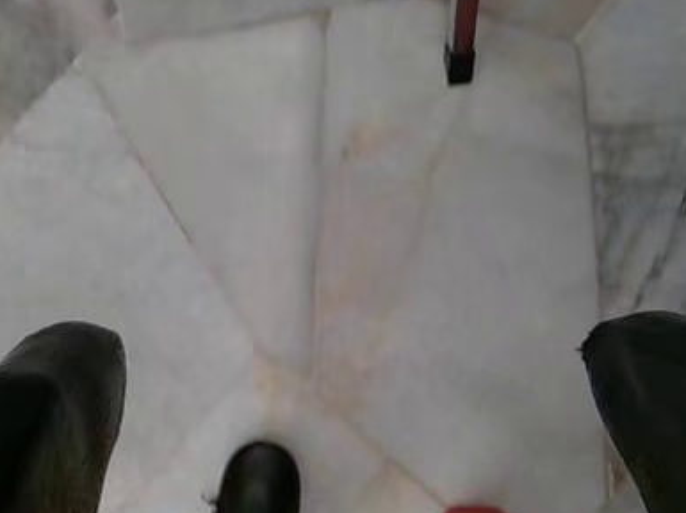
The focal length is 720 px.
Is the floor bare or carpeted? The floor is bare, with pale stone slabs showing.
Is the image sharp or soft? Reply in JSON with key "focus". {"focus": "soft"}
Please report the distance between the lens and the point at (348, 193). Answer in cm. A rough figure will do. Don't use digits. sixty-eight centimetres
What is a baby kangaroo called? A joey
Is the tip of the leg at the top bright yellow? No, the tip of the leg at the top is black.
